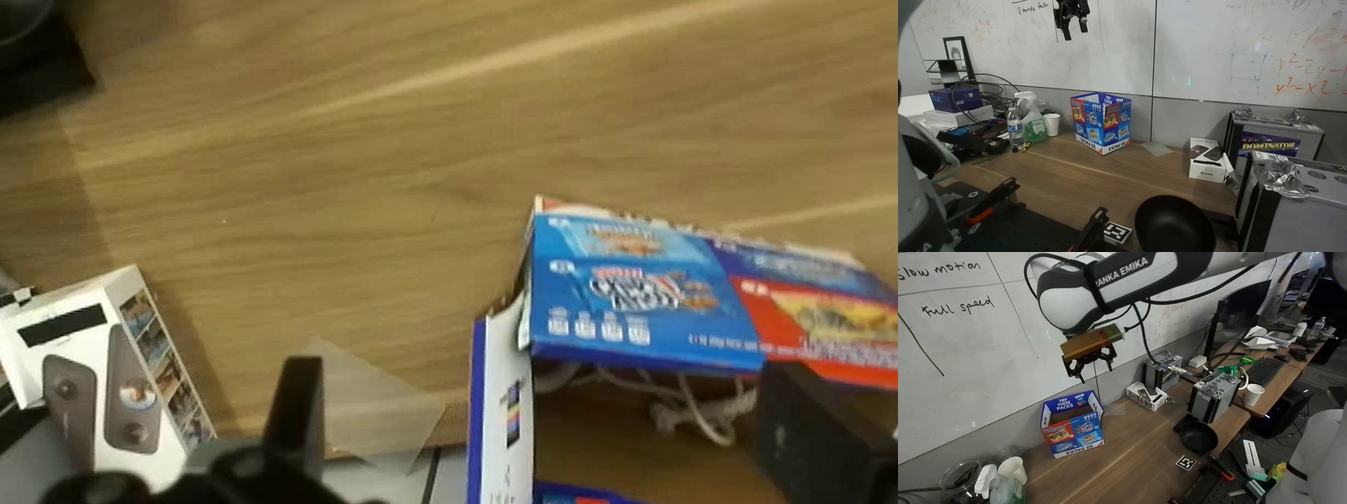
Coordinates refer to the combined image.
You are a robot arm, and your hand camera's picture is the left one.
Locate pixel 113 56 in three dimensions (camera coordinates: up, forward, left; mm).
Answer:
(160, 644, 274)

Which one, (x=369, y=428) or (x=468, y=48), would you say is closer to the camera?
(x=468, y=48)

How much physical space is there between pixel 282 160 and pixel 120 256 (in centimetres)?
18.3

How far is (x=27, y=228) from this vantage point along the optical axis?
70.8 centimetres

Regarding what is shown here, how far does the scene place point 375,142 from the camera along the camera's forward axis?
2.109 feet

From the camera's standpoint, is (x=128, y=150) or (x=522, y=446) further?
(x=128, y=150)

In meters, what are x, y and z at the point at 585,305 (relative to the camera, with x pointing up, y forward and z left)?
(-0.031, 0.464, -0.077)

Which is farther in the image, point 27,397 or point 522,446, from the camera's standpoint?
point 27,397

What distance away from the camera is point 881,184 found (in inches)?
23.96

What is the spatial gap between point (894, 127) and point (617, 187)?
191 mm

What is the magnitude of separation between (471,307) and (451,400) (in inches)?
3.62

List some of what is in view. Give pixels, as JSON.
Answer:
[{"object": "white rope", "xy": [672, 416]}]

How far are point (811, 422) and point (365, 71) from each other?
20.69 inches

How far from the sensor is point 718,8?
1.904 ft

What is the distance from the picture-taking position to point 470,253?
66.6cm

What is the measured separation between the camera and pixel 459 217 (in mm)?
656

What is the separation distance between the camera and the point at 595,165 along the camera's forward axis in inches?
24.75

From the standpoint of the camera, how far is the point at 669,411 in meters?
0.670
